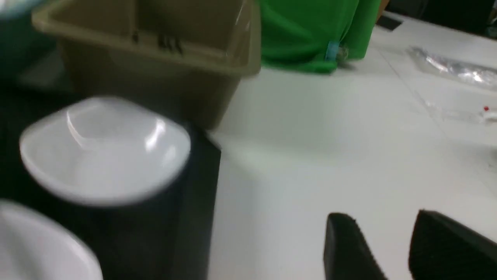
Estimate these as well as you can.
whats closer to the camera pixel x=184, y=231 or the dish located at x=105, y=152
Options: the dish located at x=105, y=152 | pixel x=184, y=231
pixel x=184, y=231
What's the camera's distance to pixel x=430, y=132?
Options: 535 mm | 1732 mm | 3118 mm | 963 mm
535 mm
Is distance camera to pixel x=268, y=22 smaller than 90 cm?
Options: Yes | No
Yes
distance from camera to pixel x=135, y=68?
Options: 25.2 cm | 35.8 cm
35.8 cm
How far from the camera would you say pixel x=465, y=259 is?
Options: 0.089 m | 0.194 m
0.089 m
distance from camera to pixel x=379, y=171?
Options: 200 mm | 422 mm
422 mm
